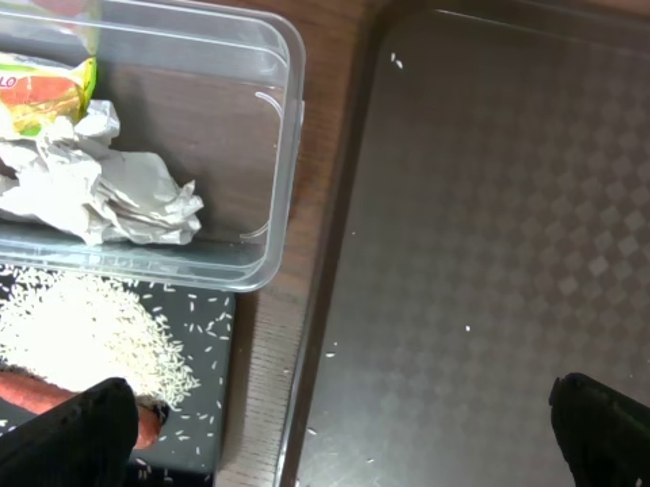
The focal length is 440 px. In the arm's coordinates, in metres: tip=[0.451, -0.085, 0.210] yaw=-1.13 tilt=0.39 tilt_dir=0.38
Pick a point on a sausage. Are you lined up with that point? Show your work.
Sausage: at (31, 394)
Going straight down, the gripper lands at: (332, 271)
Offset right in the picture ≈ -0.213 m
Offset up in the picture ≈ -0.089 m
Picture right, in the arm's axes = (cos(yaw), sin(yaw)) = (cos(-1.13), sin(-1.13)) = (0.427, -0.904)
Picture up, in the arm's axes = (-sin(yaw), cos(yaw)) = (0.904, 0.427)
Move = offset right · picture right + offset up · picture up = -0.213 · (0.427, -0.904) + (-0.089) · (0.904, 0.427) = (-0.171, 0.155) m
Goal = tip + move = (0.451, -0.085) + (-0.171, 0.155) = (0.280, 0.070) m
Distance to move = √((-0.171)² + 0.155²) = 0.231 m
Lined up (within 0.02 m)? 0.231 ≥ 0.02, so no
